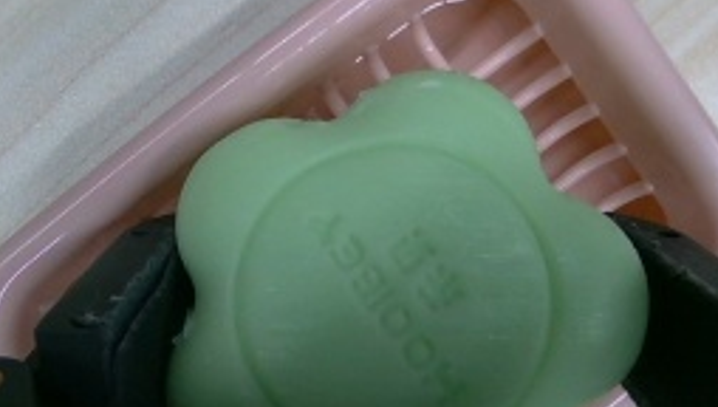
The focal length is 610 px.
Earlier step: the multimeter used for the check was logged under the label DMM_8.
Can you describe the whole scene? A green, flower-shaped bar with raised or pressed lettering sits between two black gripper fingers. Beneath it is a pink dish with a slatted bottom, resting on a pale surface with a wood-like grain.
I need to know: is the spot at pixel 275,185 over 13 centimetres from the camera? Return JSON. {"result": false}
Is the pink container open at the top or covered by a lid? The pink container is open at the top.
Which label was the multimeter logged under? The multimeter was logged under the label DMM_8.
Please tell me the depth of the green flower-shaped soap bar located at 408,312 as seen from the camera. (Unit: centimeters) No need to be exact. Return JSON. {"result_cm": 7}
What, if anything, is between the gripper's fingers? A green flower-shaped object that looks like a bar of soap is between the gripper's fingers.
